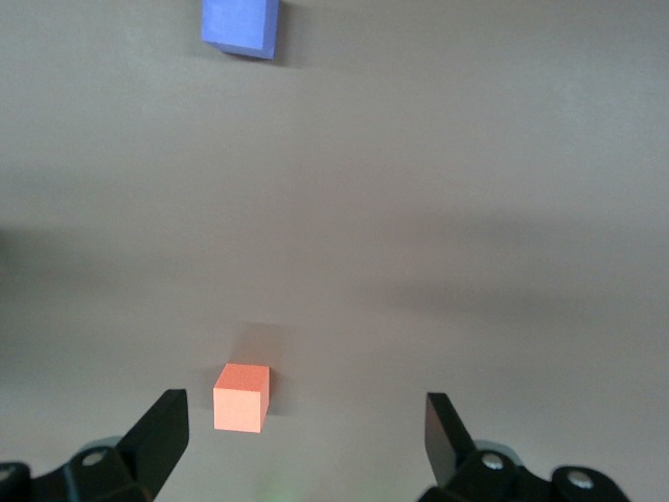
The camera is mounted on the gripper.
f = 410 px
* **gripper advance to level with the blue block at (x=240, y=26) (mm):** 249
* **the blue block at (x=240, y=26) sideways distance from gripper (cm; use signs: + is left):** +8
